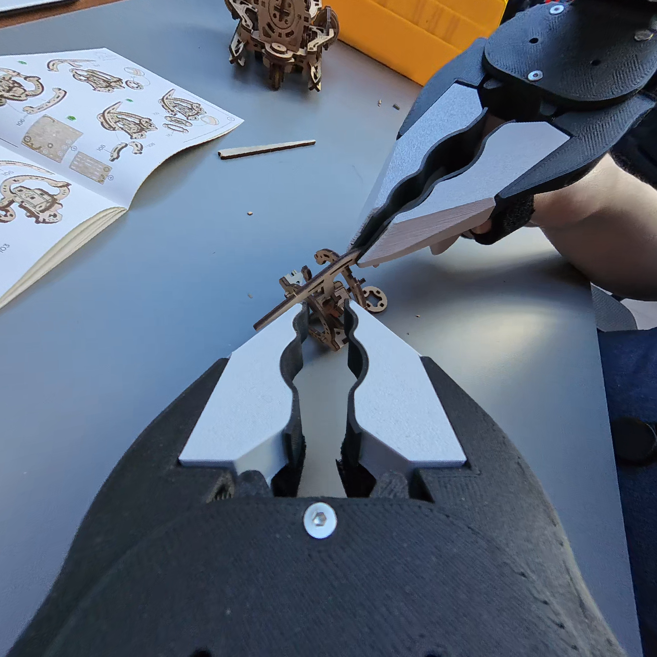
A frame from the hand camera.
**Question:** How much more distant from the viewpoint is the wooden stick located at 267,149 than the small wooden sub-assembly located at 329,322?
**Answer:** 9.1 centimeters

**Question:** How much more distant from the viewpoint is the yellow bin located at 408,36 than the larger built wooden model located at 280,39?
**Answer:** 8.9 centimeters

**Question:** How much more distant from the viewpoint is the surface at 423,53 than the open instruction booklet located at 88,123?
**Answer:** 18.0 centimeters

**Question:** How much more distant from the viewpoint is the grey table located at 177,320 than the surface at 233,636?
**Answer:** 12.2 centimeters

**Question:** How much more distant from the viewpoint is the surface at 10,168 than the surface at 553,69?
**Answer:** 4.0 centimeters

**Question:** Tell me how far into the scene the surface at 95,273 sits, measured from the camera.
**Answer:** 16.0 centimeters

